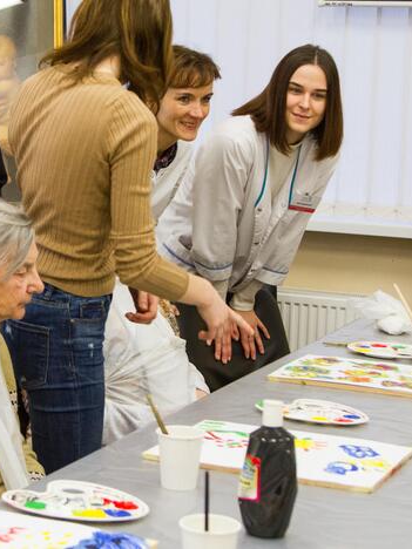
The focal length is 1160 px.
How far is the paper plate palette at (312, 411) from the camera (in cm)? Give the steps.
Edges: (255, 404), (369, 418)
True size ~ 21.2 cm
Size in the image = sqrt((369 - 255)**2 + (418 - 404)**2) = 115 px
Distance from the camera = focal length * true size / size in the image = 1160 * 21.2 / 115 = 213.8 cm
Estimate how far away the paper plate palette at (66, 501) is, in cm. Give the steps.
Edges: (3, 493), (148, 513)
True size ~ 20.4 cm
Size in the image = sqrt((148 - 3)**2 + (513 - 493)**2) = 146 px
Distance from the camera = focal length * true size / size in the image = 1160 * 20.4 / 146 = 162.1 cm
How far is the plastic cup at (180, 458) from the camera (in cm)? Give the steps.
Edges: (180, 425), (180, 491)
True size ~ 9.7 cm
Size in the image = 491 - 425 = 66 px
Distance from the camera = focal length * true size / size in the image = 1160 * 9.7 / 66 = 170.5 cm
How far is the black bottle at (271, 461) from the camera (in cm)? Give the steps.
Edges: (281, 401), (261, 538)
True size ~ 18.1 cm
Size in the image = sqrt((281 - 261)**2 + (538 - 401)**2) = 138 px
Distance from the camera = focal length * true size / size in the image = 1160 * 18.1 / 138 = 152.1 cm
